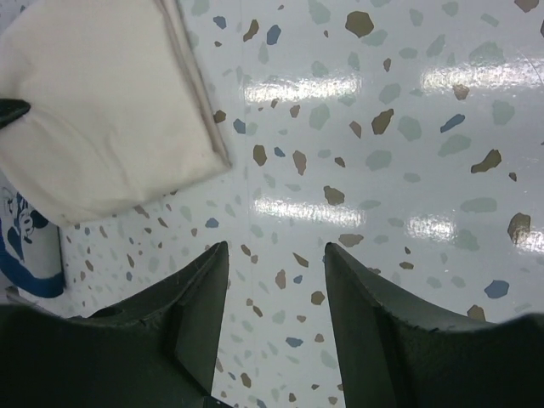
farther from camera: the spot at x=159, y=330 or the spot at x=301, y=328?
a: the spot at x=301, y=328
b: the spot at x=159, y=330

a: the spot at x=301, y=328

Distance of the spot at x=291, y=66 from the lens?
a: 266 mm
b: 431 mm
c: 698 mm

a: 266 mm

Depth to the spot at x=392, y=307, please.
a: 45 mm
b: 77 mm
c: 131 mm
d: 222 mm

b: 77 mm

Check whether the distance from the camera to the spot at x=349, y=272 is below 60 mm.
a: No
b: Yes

a: No

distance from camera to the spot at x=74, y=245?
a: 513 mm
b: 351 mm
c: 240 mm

a: 513 mm

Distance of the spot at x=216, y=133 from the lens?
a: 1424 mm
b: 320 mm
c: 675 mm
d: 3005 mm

b: 320 mm

